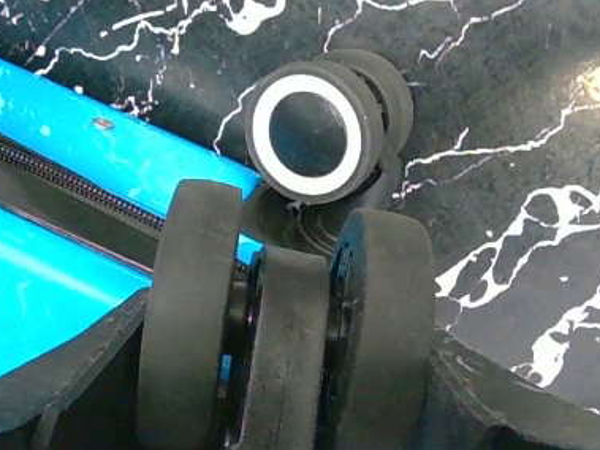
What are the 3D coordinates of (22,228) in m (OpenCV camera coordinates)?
(-0.091, 0.001, 0.200)

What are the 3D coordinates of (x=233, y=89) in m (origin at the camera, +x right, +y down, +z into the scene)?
(-0.031, -0.063, 0.288)

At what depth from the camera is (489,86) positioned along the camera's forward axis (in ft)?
0.84

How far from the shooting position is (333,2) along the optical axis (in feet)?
0.85

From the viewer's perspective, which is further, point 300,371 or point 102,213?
point 102,213

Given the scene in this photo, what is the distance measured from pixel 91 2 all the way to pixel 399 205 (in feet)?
0.57

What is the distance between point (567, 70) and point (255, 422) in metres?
0.20

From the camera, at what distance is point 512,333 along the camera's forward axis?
300 mm

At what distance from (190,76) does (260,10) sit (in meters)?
0.05

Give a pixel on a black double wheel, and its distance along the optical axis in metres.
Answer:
[383, 322], 0.106 metres

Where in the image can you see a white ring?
(314, 135)

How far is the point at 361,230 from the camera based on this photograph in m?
0.12

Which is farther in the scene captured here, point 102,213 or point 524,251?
point 524,251

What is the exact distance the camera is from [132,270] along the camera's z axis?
0.676 ft

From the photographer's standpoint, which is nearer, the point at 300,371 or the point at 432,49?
the point at 300,371

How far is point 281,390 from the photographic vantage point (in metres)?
0.11

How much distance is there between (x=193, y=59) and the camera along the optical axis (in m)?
0.29

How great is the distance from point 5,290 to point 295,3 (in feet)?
0.54

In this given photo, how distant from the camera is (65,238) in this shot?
20.5 centimetres
